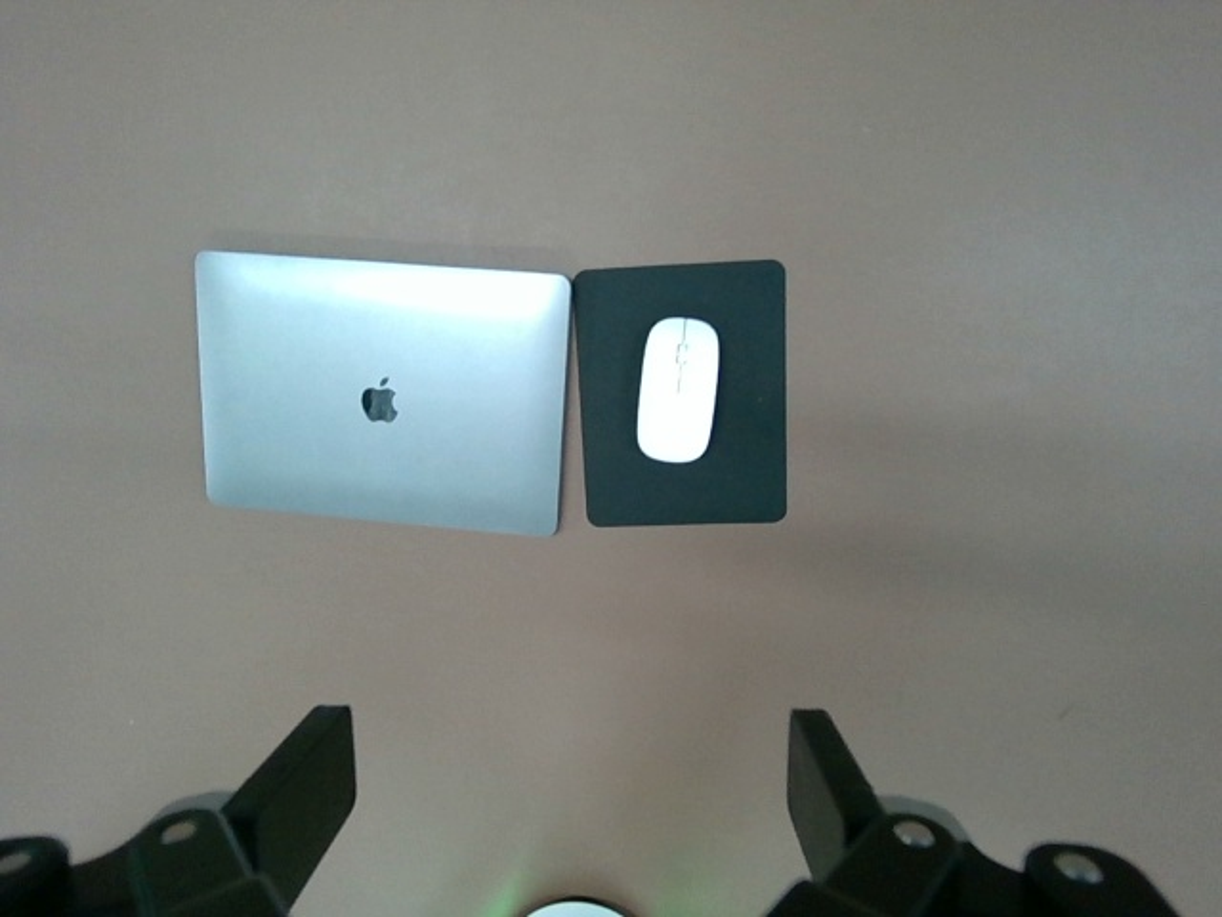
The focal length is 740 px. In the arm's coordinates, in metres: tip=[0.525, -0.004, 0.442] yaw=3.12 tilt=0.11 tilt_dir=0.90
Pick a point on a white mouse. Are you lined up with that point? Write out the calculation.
White mouse: at (676, 388)
Spot straight below the gripper: (641, 448)
Offset right in the image ≈ 0.028 m
Offset up in the image ≈ 0.049 m
Image right, in the arm's axes = (cos(yaw), sin(yaw)) = (cos(3.12), sin(3.12)) = (-1.000, 0.022)
Image up, in the arm's axes = (-sin(yaw), cos(yaw)) = (-0.022, -1.000)
Move = offset right * image right + offset up * image up = 0.028 * (-1.000, 0.022) + 0.049 * (-0.022, -1.000) = (-0.029, -0.048) m
Goal = tip + move = (0.525, -0.004) + (-0.029, -0.048) = (0.496, -0.052) m
Distance to move = sqrt((-0.029)^2 + (-0.048)^2) = 0.056 m
Lined up (within 0.02 m)? 0.056 >= 0.02, so no
